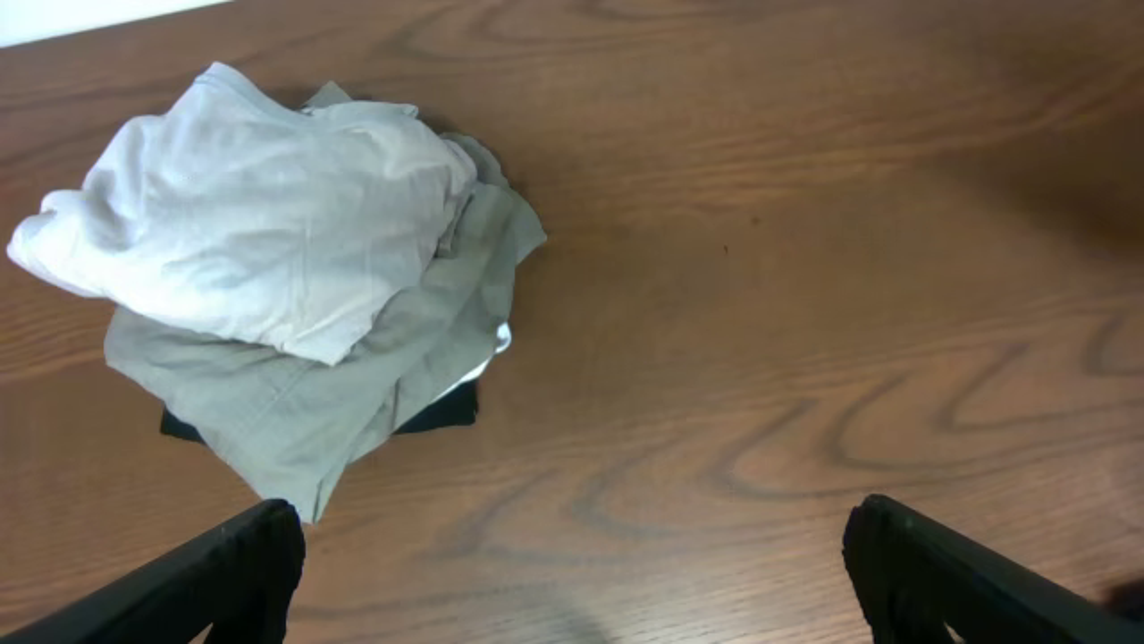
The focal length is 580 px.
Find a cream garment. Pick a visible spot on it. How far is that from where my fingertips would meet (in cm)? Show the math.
Where the fingertips would meet: pixel (570, 527), depth ≈ 9.5 cm
Cream garment: pixel (256, 217), depth ≈ 33.7 cm
Ahead = object depth − fingertip depth = 33.7 − 9.5 = 24.2 cm
Right of the fingertips ≈ -18.6 cm
Down from the fingertips ≈ -9.5 cm
Total distance = √(ahead² + right² + down²) = √(24.2² + (-18.6)² + (-9.5)²) = 32.0 cm
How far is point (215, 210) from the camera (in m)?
0.333
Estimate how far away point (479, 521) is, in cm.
45.5
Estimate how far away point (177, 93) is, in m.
0.560
